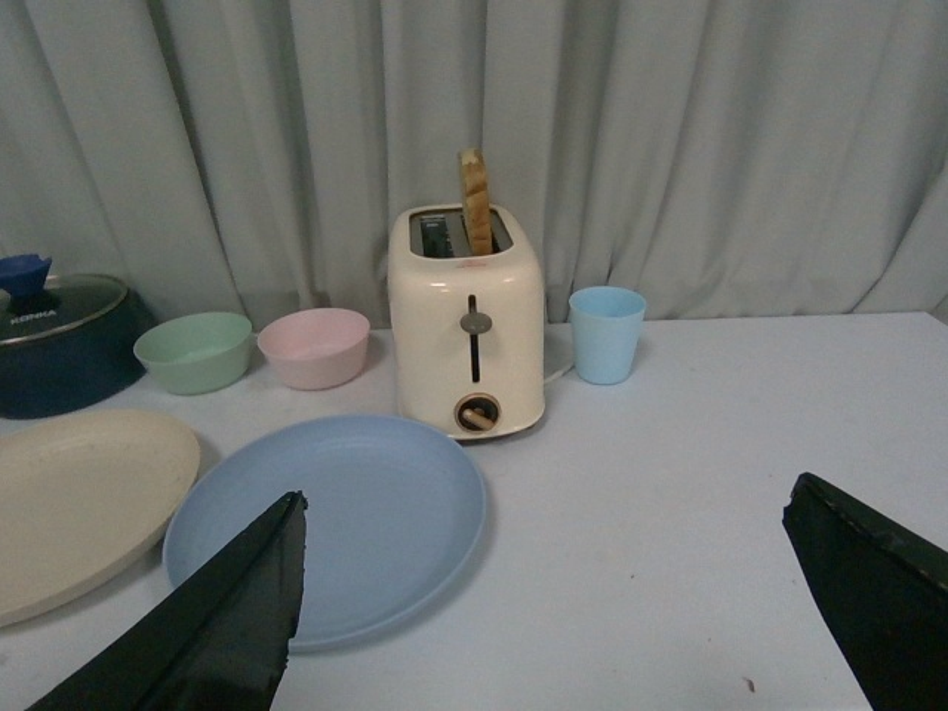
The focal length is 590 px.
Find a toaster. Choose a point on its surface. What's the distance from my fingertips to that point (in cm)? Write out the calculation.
Where the fingertips would meet: at (521, 495), depth ≈ 10.0 cm
Toaster: at (468, 317), depth ≈ 45.2 cm
Ahead = object depth - fingertip depth = 45.2 - 10.0 = 35.2 cm
Right of the fingertips ≈ -1.2 cm
Down from the fingertips ≈ -5.7 cm
Total distance = sqrt(ahead^2 + right^2 + down^2) = sqrt(35.2^2 + (-1.2)^2 + (-5.7)^2) = 35.7 cm
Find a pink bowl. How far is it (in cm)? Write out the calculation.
Pixel: (320, 363)
Edge pixels: (259, 348), (366, 348)
Size in the image = 366 - 259 = 107 px
Physical size ≈ 11.4 cm
Distance = focal length * physical size / size in the image = 590 * 11.4 / 107 = 62.9 cm
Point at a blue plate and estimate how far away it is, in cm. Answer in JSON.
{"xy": [396, 495], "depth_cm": 47.6}
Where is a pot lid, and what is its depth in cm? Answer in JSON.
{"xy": [74, 299], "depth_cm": 61.0}
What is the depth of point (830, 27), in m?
0.543
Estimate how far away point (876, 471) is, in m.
0.495
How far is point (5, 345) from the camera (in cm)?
53.4
